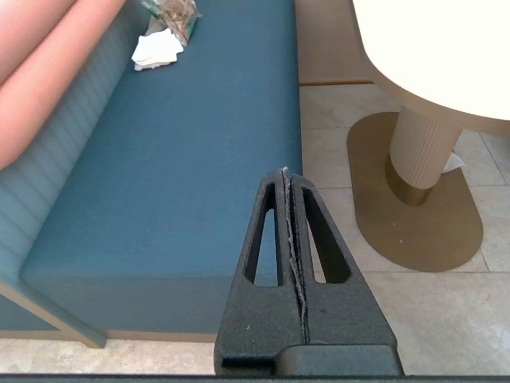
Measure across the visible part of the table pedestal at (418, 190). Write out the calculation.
Real size ~ 38.4 cm
Edges: (355, 204), (464, 180)
Size in pixels = sqrt((464 - 355)**2 + (204 - 180)**2) = 112 px
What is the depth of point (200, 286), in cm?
57.6
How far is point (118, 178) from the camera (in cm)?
69.5
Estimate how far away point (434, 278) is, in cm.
94.5
